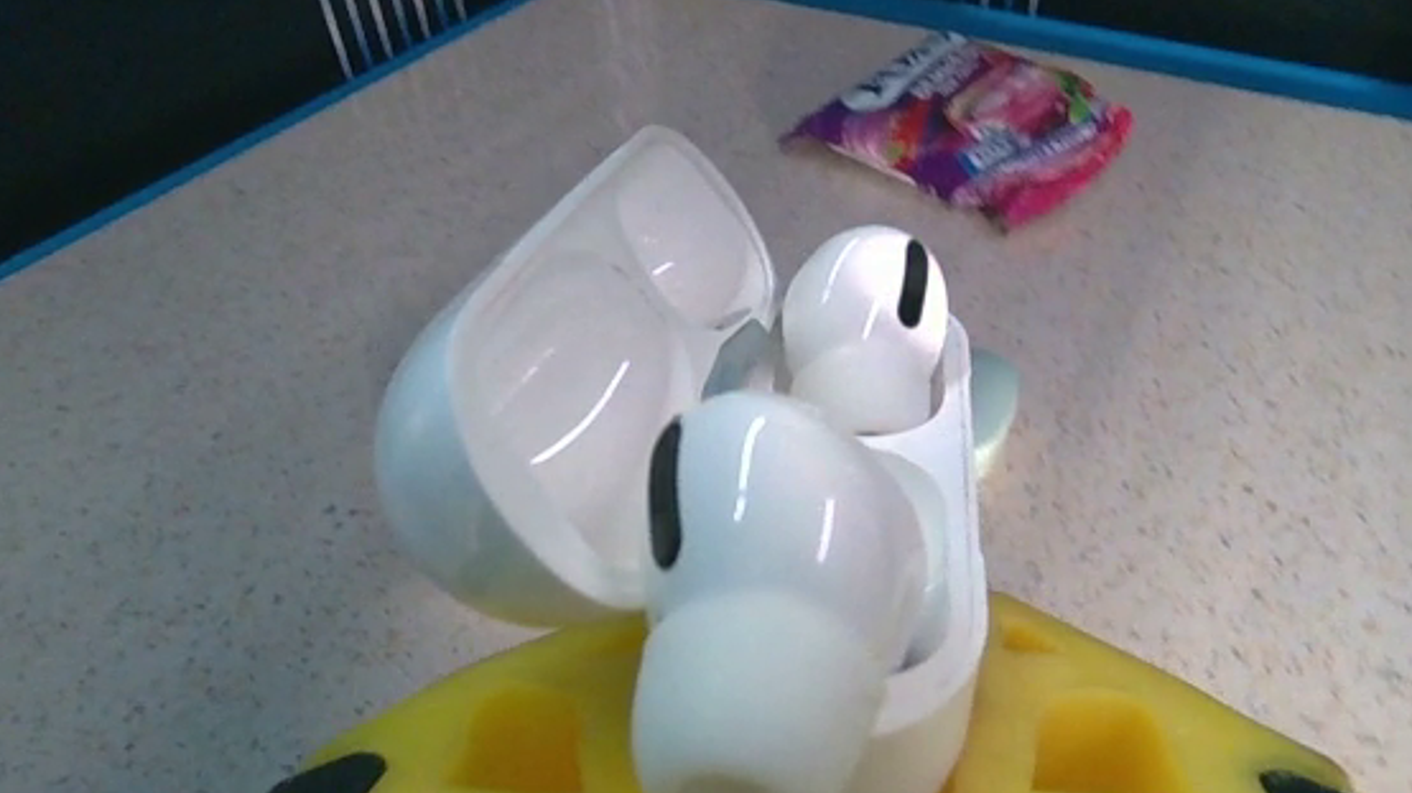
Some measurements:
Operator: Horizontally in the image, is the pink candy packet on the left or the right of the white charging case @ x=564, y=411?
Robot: Right
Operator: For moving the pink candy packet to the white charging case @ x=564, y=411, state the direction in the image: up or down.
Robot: Down
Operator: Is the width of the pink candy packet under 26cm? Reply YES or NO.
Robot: YES
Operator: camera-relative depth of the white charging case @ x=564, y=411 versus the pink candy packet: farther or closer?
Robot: Closer
